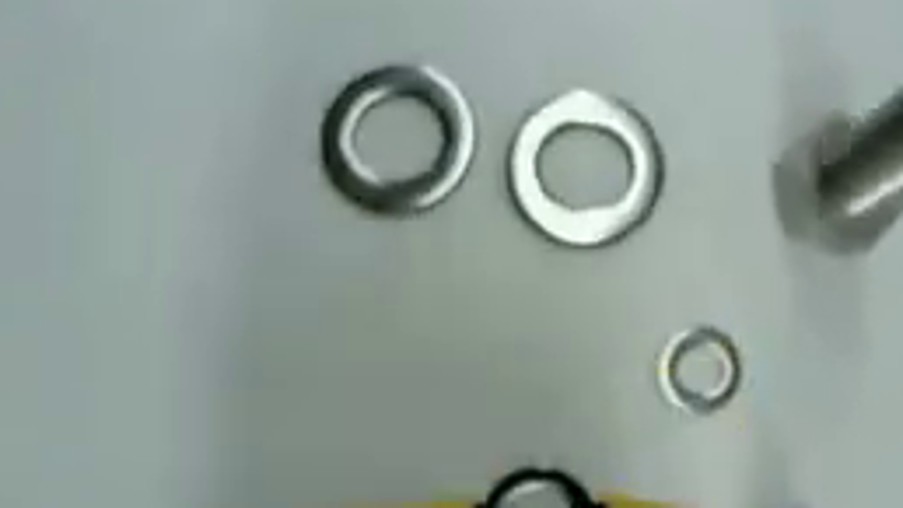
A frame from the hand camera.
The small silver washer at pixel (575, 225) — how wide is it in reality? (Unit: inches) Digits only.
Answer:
1.3
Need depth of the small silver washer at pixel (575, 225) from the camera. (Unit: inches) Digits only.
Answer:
6.3
